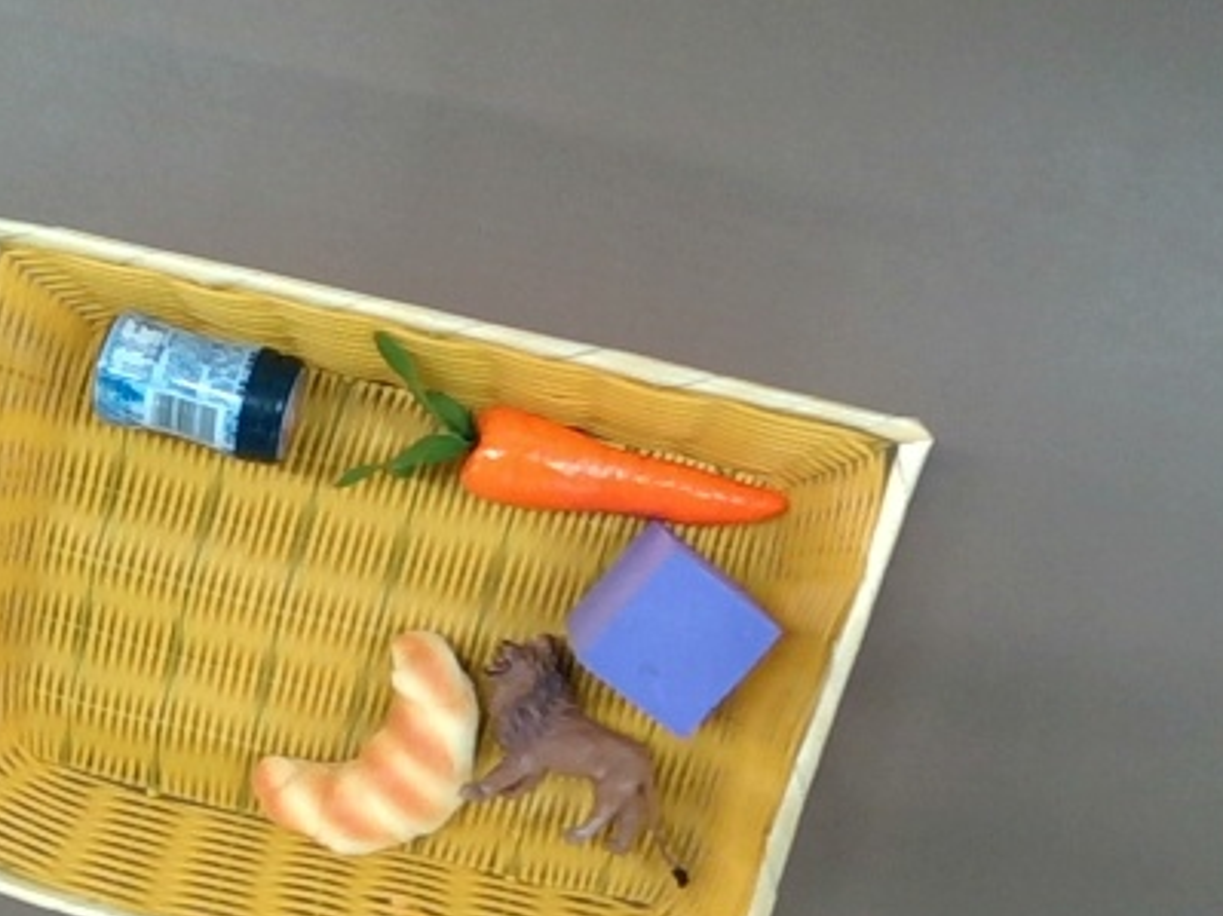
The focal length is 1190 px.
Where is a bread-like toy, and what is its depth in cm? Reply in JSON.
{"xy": [387, 798], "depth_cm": 53.2}
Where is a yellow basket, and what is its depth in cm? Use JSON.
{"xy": [148, 614], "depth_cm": 55.3}
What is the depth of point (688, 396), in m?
0.469
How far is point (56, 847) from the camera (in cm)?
54.0
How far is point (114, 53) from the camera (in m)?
0.507
